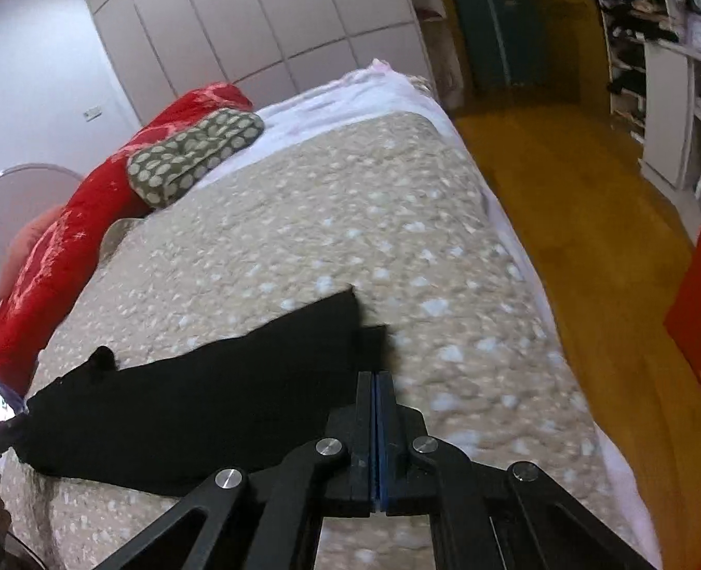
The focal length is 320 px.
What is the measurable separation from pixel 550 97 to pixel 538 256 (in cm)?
210.2

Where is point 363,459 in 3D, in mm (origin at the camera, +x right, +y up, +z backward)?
(3, -44, -72)

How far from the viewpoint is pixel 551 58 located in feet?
6.138

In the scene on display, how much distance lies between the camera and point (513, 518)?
0.050m

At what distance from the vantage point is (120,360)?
1.012ft

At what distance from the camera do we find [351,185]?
1.258 feet

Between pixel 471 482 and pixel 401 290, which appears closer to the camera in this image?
pixel 471 482

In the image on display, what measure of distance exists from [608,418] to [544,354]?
0.603 m

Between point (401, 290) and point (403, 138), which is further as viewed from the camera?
point (403, 138)

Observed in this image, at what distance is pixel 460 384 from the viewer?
17.3 cm

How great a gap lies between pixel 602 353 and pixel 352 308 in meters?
0.752

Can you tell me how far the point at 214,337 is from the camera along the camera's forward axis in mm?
273

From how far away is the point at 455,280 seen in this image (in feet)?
0.760

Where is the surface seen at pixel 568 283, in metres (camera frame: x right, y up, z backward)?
(0.644, 0.012, -0.793)

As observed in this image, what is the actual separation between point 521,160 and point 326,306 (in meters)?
1.540

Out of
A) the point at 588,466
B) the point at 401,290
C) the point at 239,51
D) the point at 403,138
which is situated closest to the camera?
the point at 588,466

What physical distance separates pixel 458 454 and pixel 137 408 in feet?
0.924

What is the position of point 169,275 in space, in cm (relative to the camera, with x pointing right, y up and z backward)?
(-26.4, 1.6, -41.4)

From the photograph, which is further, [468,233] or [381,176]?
[381,176]

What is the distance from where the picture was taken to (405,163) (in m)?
0.379

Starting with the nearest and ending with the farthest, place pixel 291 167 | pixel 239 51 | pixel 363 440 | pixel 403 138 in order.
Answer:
pixel 363 440 < pixel 403 138 < pixel 291 167 < pixel 239 51

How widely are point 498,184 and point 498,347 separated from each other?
1.293m

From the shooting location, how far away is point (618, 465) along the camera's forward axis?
0.124 meters
